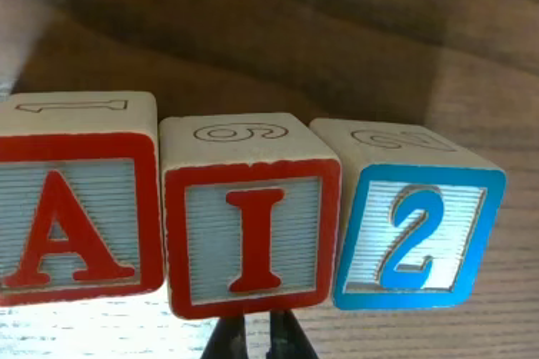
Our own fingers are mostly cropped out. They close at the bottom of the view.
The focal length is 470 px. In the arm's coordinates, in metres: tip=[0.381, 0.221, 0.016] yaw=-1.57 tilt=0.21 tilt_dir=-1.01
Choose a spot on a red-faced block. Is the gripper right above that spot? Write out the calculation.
Red-faced block: pixel (250, 168)
Where the gripper would land: (227, 282)
Gap right in the picture ~ -0.001 m
Gap up in the picture ~ 0.041 m
Picture right, in the arm's axes = (cos(yaw), sin(yaw)) = (cos(-1.57), sin(-1.57)) = (0.001, -1.000)
Picture up, in the arm's axes = (-sin(yaw), cos(yaw)) = (1.000, 0.001)
Move = gap right * picture right + gap up * picture up = -0.001 * (0.001, -1.000) + 0.041 * (1.000, 0.001) = (0.041, 0.001) m
New position = tip + move = (0.381, 0.221) + (0.041, 0.001) = (0.422, 0.222) m
Length of the move = sqrt(0.041**2 + 0.001**2) = 0.041 m
Lined up (within 0.02 m)? 0.041 >= 0.02, so no
